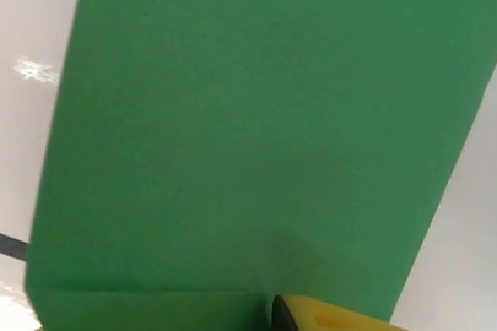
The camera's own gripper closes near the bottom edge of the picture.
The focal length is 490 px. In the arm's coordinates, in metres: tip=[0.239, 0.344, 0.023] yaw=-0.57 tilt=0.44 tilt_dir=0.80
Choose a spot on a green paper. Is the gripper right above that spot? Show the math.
Green paper: pixel (295, 14)
Going straight down, the gripper lands at: (206, 303)
Offset right in the image ≈ 0.020 m
Offset up in the image ≈ 0.061 m
Image right, in the arm's axes = (cos(yaw), sin(yaw)) = (cos(-0.57), sin(-0.57)) = (0.842, -0.540)
Image up, in the arm's axes = (-sin(yaw), cos(yaw)) = (0.540, 0.842)
Move = offset right × image right + offset up × image up = 0.020 × (0.842, -0.540) + 0.061 × (0.540, 0.842) = (0.050, 0.041) m
New position = tip + move = (0.239, 0.344) + (0.050, 0.041) = (0.289, 0.385) m
Distance to move = √(0.050² + 0.041²) = 0.065 m
Lined up (within 0.02 m)? 0.065 ≥ 0.02, so no
